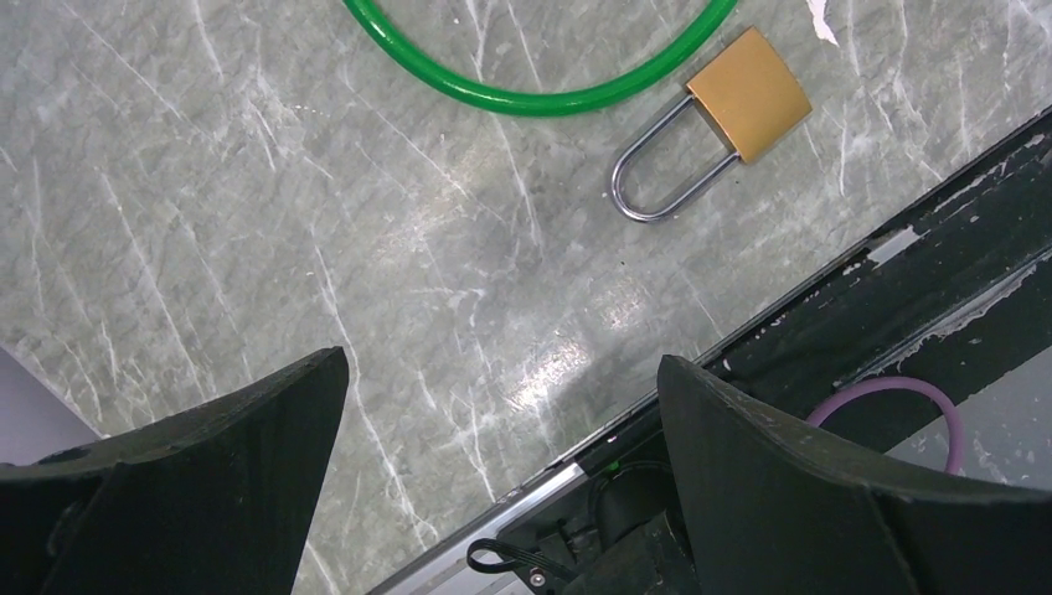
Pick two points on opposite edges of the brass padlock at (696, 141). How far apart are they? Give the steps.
Actual size ~ 11.3 cm
Endpoints: (619, 210), (784, 65)
Apparent size = sqrt((784 - 619)**2 + (210 - 65)**2) = 220 px
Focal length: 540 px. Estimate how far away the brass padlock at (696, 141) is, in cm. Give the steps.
Distance = focal length * actual size / apparent size = 540 * 11.3 / 220 = 27.7 cm
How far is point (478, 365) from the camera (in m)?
0.339
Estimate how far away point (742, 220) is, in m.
0.316
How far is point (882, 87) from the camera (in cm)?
29.8
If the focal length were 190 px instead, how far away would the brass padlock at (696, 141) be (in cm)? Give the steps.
Distance = focal length * actual size / apparent size = 190 * 11.3 / 220 = 9.8 cm
